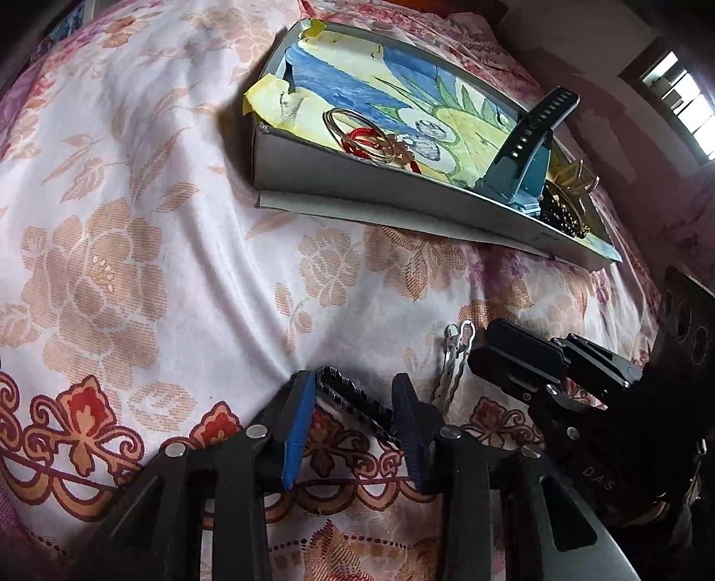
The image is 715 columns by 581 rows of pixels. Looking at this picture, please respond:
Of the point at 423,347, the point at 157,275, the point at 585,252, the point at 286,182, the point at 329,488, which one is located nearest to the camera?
the point at 157,275

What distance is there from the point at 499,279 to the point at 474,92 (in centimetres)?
27.0

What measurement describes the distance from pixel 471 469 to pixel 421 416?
2.9 cm

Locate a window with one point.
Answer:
(679,103)

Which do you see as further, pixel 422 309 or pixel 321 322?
pixel 422 309

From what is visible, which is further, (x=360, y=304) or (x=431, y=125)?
(x=431, y=125)

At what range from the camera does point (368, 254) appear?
129 mm

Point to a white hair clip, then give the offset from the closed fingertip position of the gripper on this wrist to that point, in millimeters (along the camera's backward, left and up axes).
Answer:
(456, 358), offset (-17, -59, 8)

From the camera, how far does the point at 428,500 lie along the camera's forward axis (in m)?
0.11

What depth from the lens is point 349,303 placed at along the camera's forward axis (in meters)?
0.12

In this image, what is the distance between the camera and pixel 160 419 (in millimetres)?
62

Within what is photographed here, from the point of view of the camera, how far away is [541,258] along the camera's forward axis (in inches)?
7.10

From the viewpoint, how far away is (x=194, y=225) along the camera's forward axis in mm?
75

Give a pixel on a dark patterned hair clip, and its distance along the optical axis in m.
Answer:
(358, 402), 0.111 m

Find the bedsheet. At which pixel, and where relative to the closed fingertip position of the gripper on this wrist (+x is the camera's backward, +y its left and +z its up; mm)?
(157, 224), offset (62, 62, 63)

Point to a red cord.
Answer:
[358, 134]

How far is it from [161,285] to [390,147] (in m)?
0.14

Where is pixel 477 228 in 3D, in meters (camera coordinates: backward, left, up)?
(-0.153, -0.077, 0.052)

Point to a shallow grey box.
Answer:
(358, 179)

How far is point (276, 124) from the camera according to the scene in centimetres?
8.9

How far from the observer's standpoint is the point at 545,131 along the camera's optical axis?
0.331 ft

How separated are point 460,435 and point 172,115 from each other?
16.1cm

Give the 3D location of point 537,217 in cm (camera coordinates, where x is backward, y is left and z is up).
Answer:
(-15.2, -12.9, 6.6)
